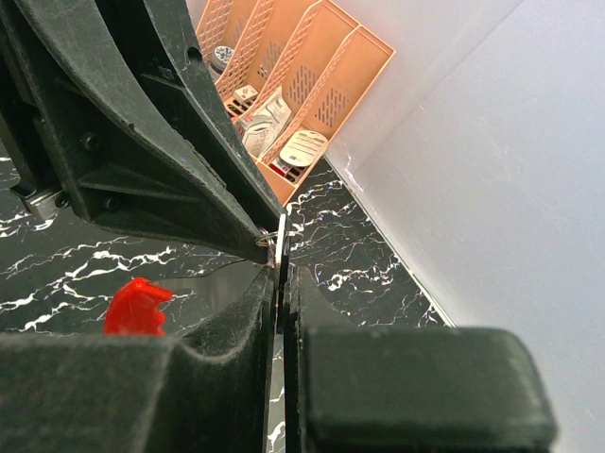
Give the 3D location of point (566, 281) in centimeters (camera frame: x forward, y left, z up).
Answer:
(61.4, -44.0, -8.6)

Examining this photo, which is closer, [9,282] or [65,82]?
[65,82]

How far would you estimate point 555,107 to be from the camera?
0.56m

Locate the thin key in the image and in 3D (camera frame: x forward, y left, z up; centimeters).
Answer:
[282, 245], at (13.6, 0.8, -0.6)

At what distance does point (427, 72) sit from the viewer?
67.4 centimetres

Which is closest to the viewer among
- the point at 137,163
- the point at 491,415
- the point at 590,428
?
the point at 491,415

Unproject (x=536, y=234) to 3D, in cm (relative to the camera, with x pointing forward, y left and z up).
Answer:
(62.6, -39.6, -0.8)

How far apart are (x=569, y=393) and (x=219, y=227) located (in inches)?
30.76

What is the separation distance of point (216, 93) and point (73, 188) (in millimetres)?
69

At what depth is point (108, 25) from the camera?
127 millimetres

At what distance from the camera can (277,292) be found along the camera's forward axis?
12.5 cm

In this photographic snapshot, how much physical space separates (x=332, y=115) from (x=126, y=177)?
72.4 cm

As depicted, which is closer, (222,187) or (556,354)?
(222,187)

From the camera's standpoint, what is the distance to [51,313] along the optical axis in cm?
47.9

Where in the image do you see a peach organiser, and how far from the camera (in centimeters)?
(286, 92), 82.3 centimeters

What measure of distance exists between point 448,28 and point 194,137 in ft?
2.09

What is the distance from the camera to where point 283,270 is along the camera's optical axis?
131 mm

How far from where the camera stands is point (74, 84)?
125 millimetres

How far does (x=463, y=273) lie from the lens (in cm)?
74.1
